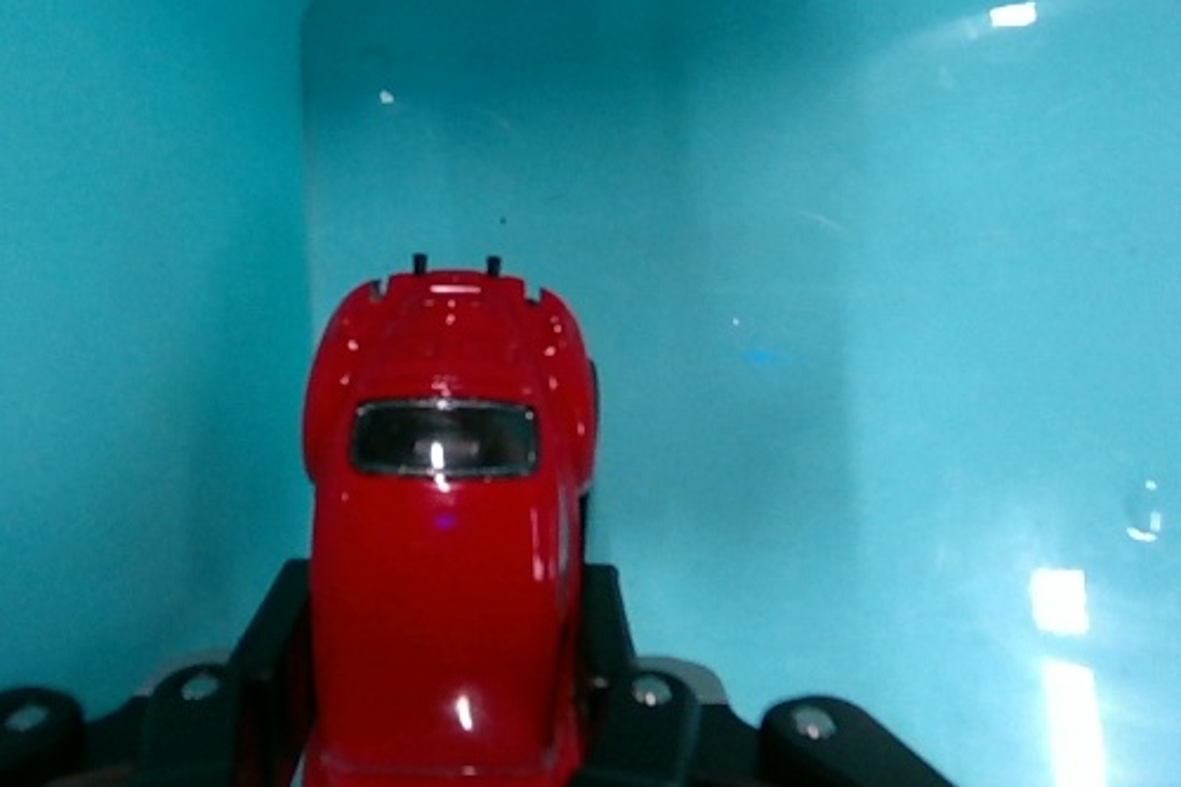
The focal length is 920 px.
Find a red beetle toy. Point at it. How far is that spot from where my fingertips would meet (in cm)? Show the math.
Where the fingertips would meet: pixel (454, 616), depth ≈ 16.4 cm
Red beetle toy: pixel (453, 392), depth ≈ 13.9 cm
Forward = object depth − fingertip depth = 13.9 − 16.4 = -2.5 cm
Right of the fingertips ≈ 0.2 cm
Down from the fingertips ≈ -4.3 cm
Distance = √(forward² + right² + down²) = √((-2.5)² + 0.2² + (-4.3)²) = 5.0 cm
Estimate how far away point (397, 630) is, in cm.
13.3
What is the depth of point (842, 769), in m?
0.100
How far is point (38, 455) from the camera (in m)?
0.128
